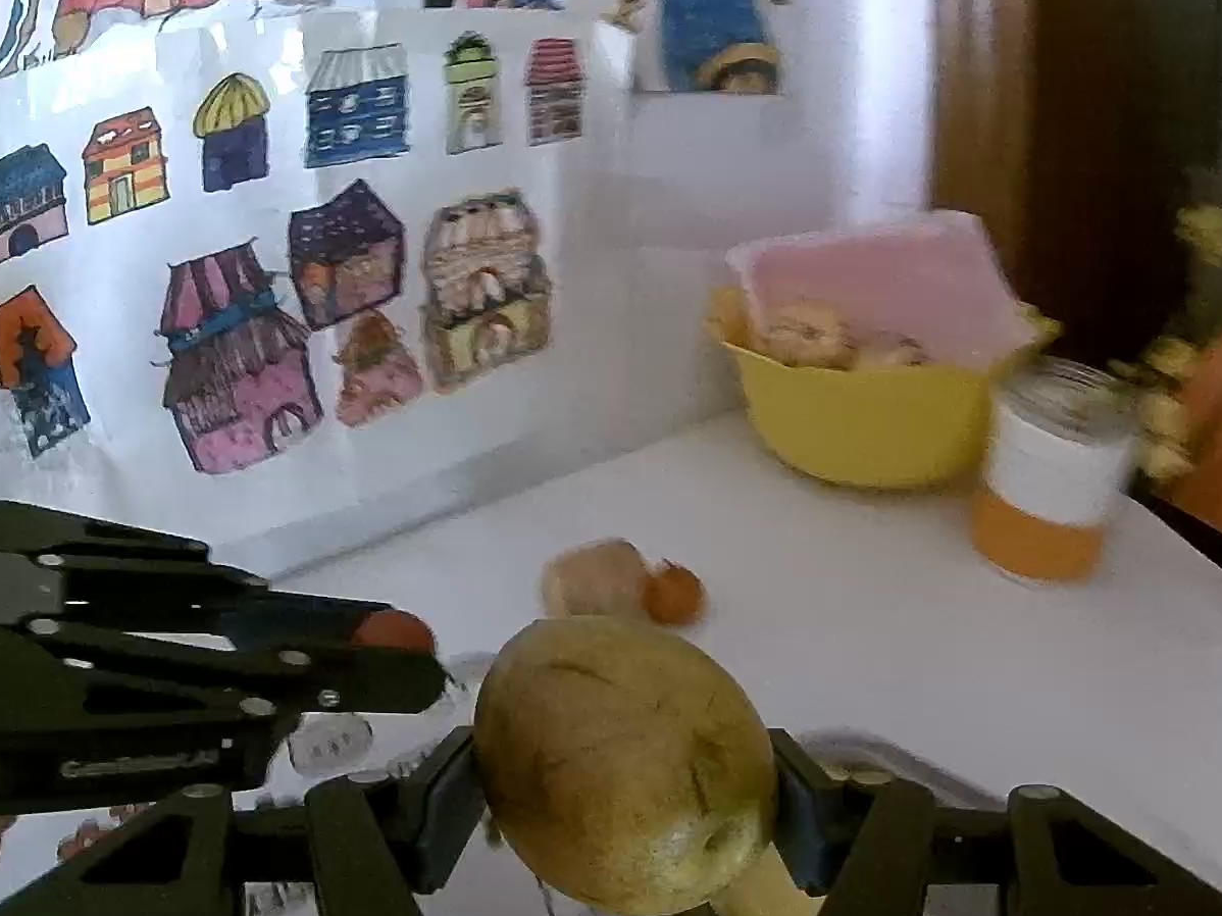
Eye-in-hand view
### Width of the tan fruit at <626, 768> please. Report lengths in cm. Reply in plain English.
The tan fruit at <626, 768>: about 4.6 centimetres.

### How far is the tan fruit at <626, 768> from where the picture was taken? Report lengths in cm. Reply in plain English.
I'd estimate 10.4 centimetres.

